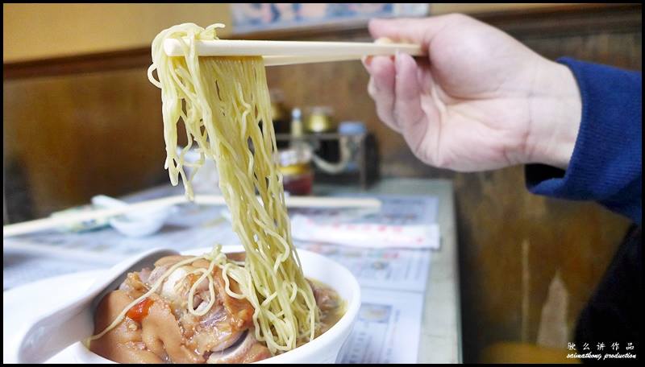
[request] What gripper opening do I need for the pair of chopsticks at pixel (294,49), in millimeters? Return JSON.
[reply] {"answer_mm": 14}
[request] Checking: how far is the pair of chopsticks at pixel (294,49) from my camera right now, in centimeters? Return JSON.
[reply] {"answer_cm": 36.4}
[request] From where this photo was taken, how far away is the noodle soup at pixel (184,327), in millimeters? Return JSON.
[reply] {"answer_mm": 316}
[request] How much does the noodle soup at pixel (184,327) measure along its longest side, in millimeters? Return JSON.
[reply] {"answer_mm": 138}
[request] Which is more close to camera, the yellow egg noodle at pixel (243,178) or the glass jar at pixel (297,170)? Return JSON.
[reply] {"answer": "yellow egg noodle"}
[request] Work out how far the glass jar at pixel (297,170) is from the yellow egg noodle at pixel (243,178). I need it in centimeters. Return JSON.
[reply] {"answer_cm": 46.5}
